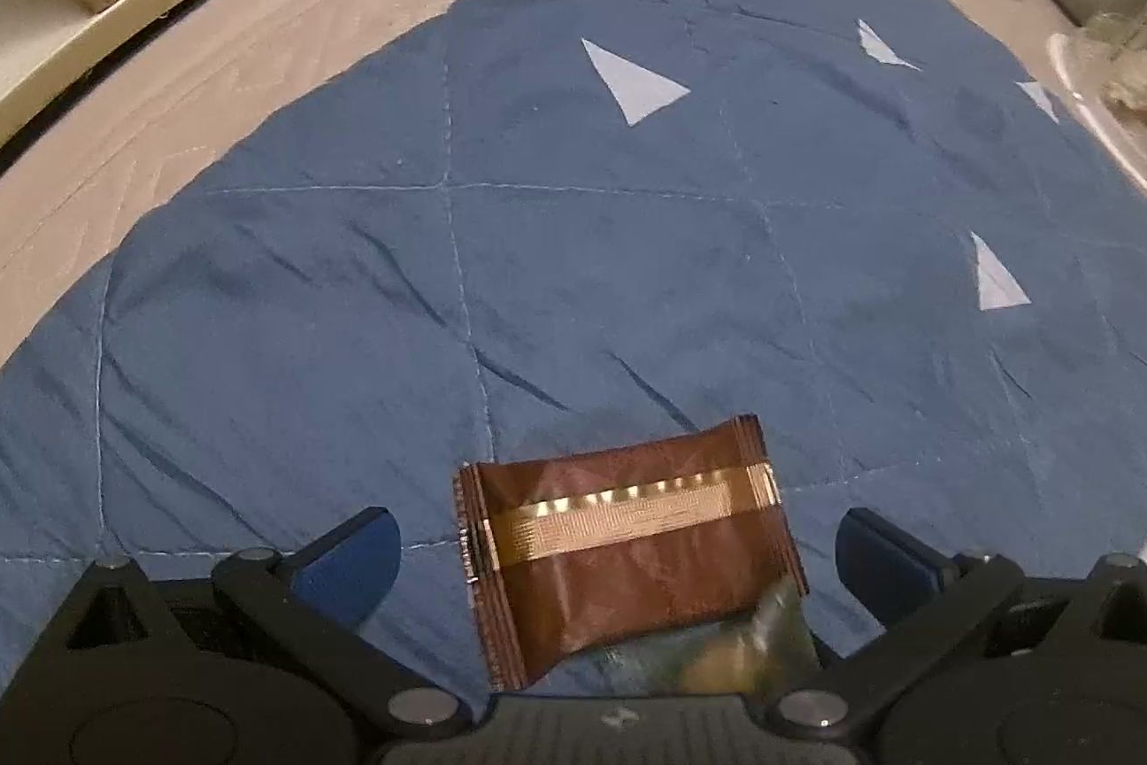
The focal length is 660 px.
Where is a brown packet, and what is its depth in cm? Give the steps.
Pixel: (582, 551)
Edges: (595, 452), (649, 632)
Span in the image = √((649 - 595)² + (632 - 452)²) = 188 px
Physical span ≈ 4.7 cm
Distance from the camera = focal length × physical span / span in the image = 660 × 4.7 / 188 = 16.5 cm
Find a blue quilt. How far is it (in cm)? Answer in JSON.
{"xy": [705, 167], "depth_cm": 22.5}
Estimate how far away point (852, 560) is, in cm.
12.7
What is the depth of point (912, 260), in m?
0.247
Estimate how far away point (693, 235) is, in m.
0.212
